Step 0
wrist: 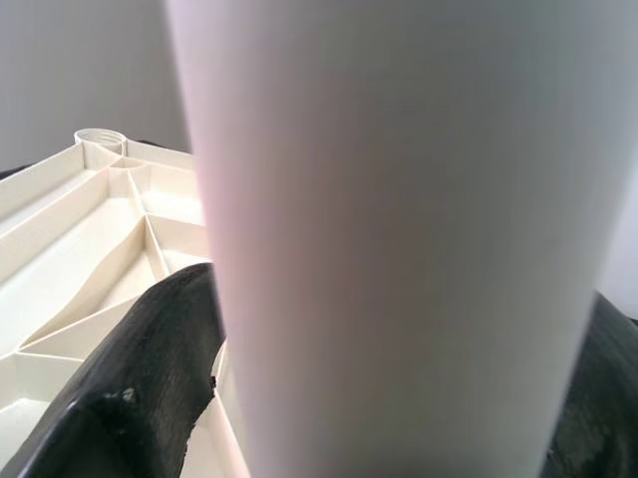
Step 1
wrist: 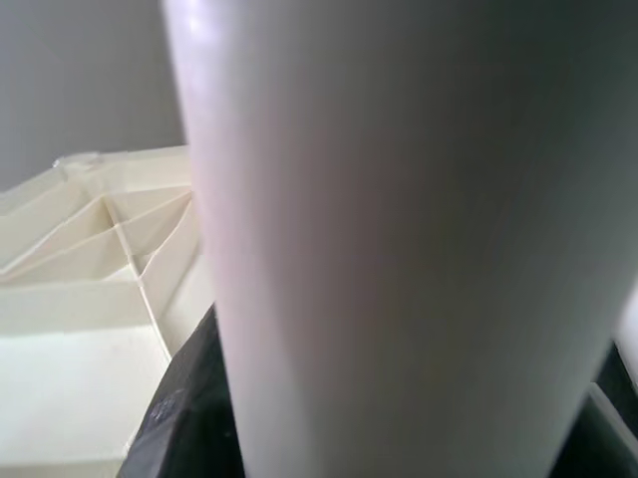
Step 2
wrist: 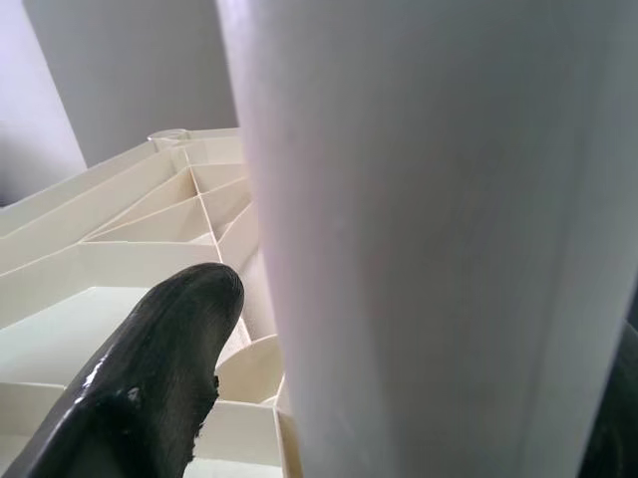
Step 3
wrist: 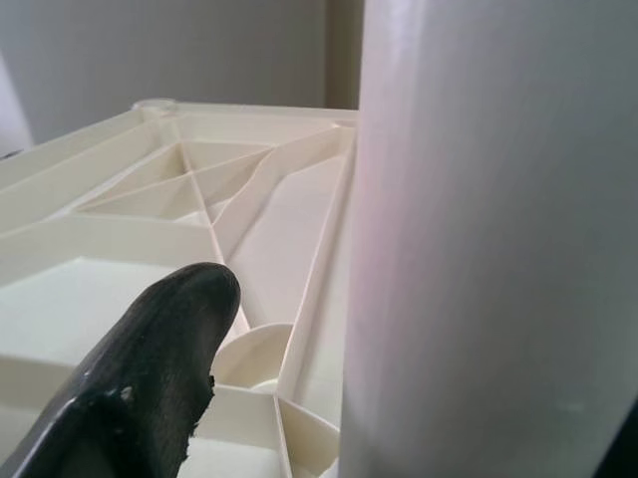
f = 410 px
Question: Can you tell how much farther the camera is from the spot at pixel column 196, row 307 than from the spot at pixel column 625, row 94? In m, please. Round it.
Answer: Estimated 0.03 m.

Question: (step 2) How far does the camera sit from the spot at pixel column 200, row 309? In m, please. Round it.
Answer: It's about 0.08 m away.

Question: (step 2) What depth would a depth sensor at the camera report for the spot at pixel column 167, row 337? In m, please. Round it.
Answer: Roughly 0.07 m.

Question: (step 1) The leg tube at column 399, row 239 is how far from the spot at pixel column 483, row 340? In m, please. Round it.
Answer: That's roughly 0.02 m.

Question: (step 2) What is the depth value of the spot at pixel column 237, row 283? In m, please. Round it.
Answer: Roughly 0.09 m from the viewpoint.

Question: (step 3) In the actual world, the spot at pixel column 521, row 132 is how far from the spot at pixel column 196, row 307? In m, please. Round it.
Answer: I'd say 0.06 m.

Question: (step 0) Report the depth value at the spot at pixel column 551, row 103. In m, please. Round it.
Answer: Estimated at 0.05 m.

